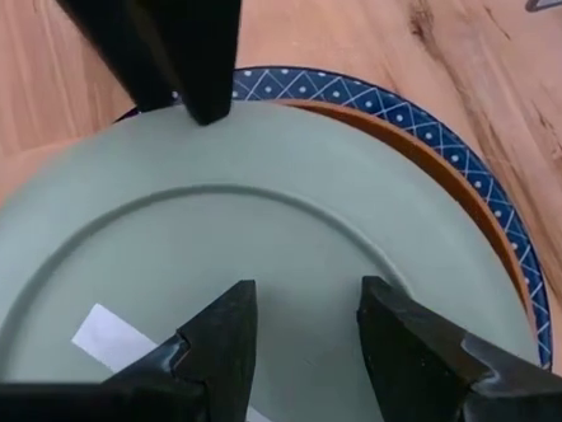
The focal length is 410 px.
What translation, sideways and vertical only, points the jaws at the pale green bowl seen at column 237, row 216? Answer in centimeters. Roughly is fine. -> left 2 centimeters / up 2 centimeters
